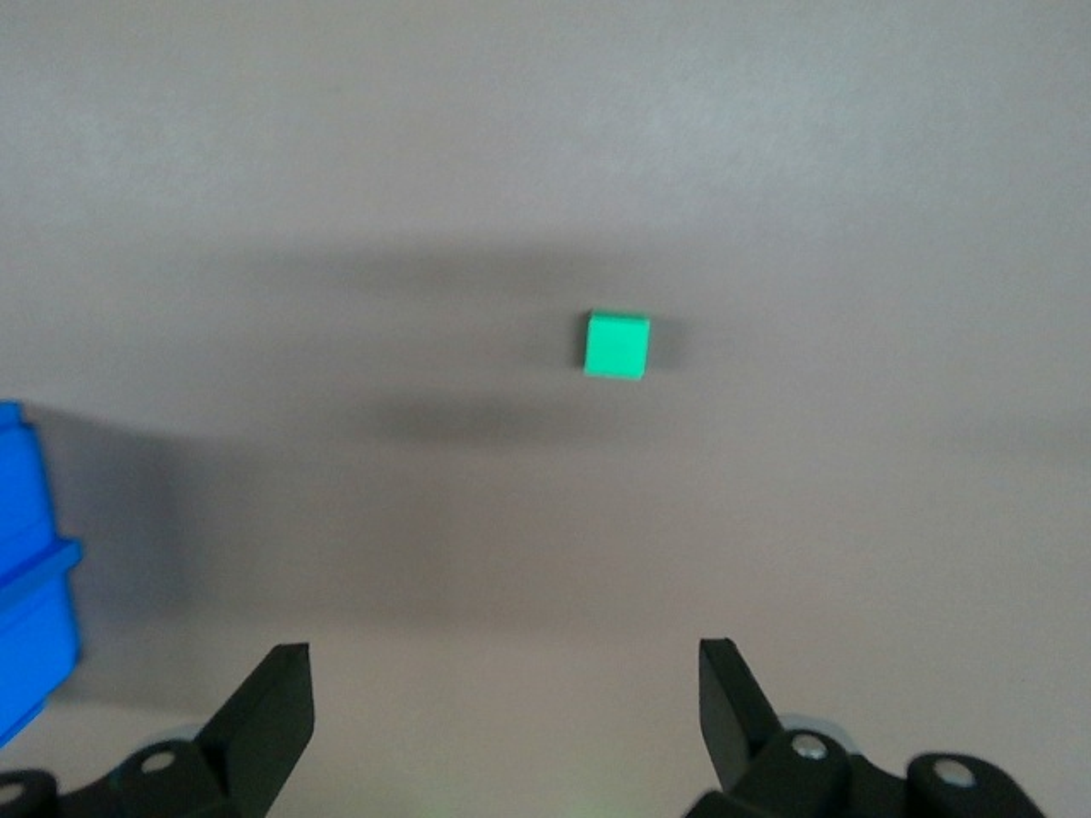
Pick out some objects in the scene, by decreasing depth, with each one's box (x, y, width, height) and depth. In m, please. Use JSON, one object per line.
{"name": "blue plastic bin", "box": [0, 402, 80, 344], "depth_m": 0.517}
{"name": "green cube", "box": [585, 312, 66, 68], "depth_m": 0.405}

